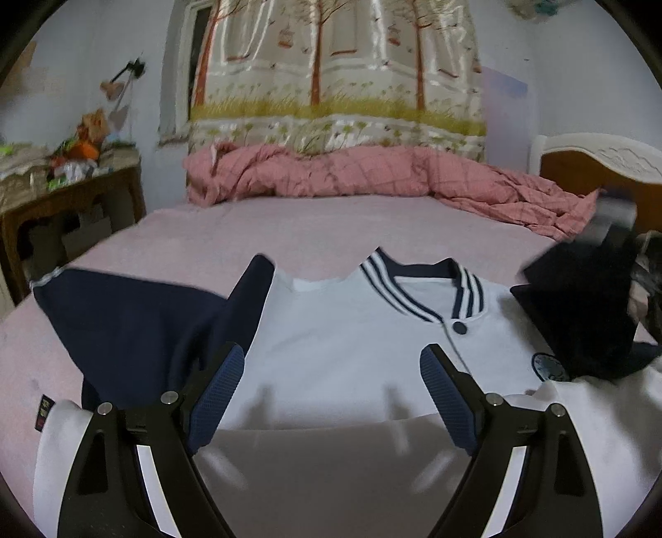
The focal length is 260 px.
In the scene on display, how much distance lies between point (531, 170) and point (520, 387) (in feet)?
5.458

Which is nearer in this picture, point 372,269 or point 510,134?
point 372,269

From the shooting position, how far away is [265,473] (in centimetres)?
11.4

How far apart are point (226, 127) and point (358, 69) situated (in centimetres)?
64.1

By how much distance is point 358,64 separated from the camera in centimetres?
83.5

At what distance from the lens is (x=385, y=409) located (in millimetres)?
162

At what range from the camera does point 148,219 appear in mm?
684

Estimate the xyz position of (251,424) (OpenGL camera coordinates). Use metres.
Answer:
(-0.054, -0.102, -0.148)

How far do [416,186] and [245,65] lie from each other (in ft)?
3.122

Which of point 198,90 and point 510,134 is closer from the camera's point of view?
point 198,90

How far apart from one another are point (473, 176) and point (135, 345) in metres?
1.023

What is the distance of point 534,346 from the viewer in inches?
8.00

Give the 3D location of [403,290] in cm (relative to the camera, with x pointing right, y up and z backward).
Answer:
(9.5, -1.9, -31.6)

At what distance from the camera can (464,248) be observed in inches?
18.37

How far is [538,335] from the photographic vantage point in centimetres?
21.8

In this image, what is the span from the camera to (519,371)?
0.580 ft

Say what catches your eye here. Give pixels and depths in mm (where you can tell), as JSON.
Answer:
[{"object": "tree-print curtain", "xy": [331, 70], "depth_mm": 895}, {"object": "white jacket", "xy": [351, 351], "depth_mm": 219}, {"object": "crumpled pink quilt", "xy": [372, 174], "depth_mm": 852}, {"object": "cluttered wooden table", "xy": [70, 195]}, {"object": "pink bed sheet", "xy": [289, 232], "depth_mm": 522}, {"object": "striped collar", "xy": [418, 290], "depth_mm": 318}]

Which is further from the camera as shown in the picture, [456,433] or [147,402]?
[147,402]
